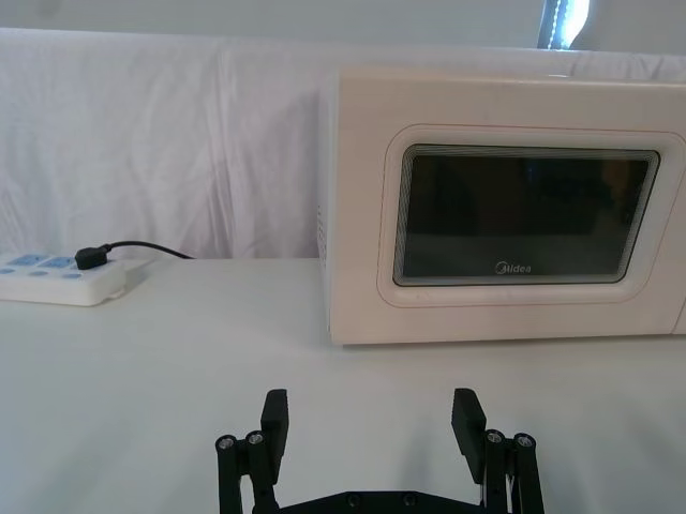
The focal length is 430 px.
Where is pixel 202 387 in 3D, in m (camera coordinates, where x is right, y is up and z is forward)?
(-0.121, -0.110, 0.356)

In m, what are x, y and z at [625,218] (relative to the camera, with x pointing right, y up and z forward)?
(0.253, 0.034, 0.383)

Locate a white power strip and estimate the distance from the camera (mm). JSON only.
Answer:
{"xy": [54, 281], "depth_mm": 474}

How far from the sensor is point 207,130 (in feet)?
2.042

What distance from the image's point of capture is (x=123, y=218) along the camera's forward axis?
656mm

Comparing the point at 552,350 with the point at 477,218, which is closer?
the point at 477,218

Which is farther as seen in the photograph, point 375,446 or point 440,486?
point 375,446

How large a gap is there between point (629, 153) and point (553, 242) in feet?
0.310

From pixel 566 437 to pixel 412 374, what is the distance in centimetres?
12.7

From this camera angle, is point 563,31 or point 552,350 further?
point 563,31

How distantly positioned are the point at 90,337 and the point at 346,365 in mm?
258

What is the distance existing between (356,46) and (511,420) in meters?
0.525

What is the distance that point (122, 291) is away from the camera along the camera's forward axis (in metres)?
0.514

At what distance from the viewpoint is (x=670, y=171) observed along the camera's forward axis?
363 mm

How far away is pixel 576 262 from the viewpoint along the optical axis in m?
0.396

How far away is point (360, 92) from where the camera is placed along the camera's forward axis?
30.7 cm

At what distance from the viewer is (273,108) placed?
0.621 meters

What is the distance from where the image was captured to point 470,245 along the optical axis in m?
0.377
